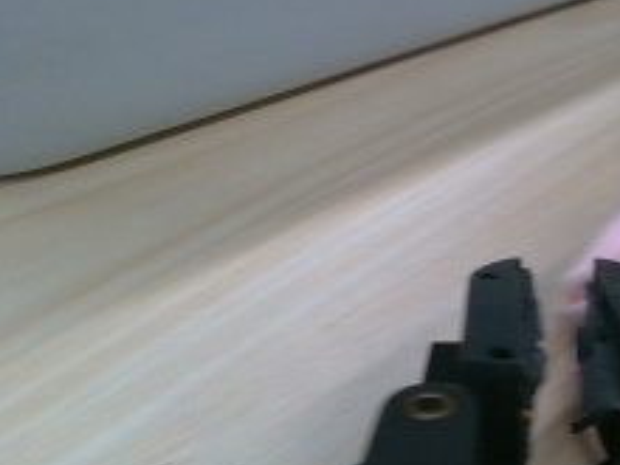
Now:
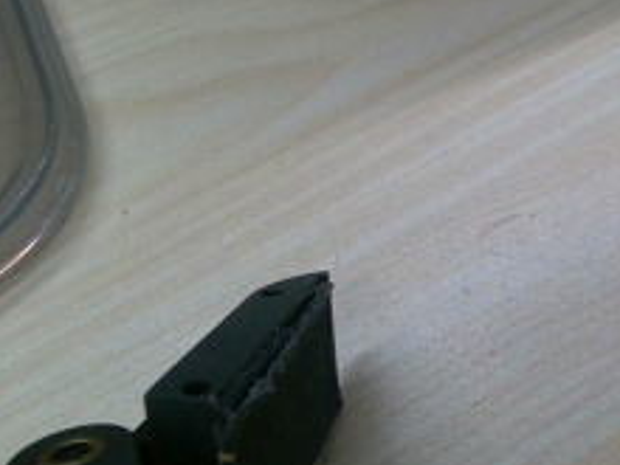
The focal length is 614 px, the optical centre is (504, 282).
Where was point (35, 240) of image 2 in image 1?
out of view
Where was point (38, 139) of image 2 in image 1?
out of view
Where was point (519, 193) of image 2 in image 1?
[170, 437]
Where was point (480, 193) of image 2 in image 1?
[123, 443]
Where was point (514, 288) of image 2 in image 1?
out of view
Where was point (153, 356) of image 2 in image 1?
out of view
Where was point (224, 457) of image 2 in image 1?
on the gripper
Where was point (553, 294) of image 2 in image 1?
out of view
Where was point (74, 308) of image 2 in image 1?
out of view
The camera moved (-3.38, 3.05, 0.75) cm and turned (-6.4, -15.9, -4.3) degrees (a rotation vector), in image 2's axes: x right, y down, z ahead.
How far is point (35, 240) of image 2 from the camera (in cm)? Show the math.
Match in image 1: out of view, so can't triangulate
Estimated depth ≈ 11.8 cm
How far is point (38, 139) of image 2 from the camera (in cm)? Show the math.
Match in image 1: out of view, so can't triangulate
Estimated depth ≈ 12.8 cm
